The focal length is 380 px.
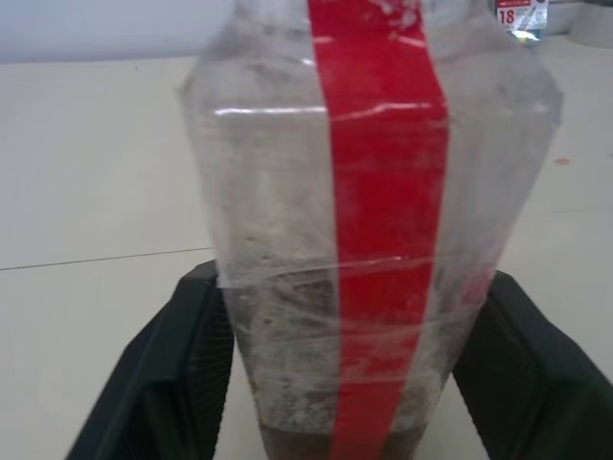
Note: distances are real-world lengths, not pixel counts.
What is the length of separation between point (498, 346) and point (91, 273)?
7.76 inches

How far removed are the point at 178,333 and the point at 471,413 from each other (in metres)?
0.055

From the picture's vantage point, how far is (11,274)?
197 millimetres

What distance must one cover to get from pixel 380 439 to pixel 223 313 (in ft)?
0.128

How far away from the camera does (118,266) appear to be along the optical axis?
7.85 inches

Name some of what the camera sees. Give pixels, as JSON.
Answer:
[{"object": "clear bottle", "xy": [368, 241]}]

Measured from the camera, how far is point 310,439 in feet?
0.236

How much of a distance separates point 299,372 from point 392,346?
16 mm

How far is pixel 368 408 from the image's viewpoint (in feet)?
0.219

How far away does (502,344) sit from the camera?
0.064 metres

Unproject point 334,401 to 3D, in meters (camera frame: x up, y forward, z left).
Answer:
(-0.030, 0.066, -0.005)

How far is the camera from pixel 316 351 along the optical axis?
0.201 feet

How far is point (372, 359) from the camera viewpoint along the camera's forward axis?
0.202ft

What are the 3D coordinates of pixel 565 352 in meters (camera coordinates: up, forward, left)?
(-0.020, 0.061, -0.043)

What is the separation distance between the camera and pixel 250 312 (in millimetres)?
61
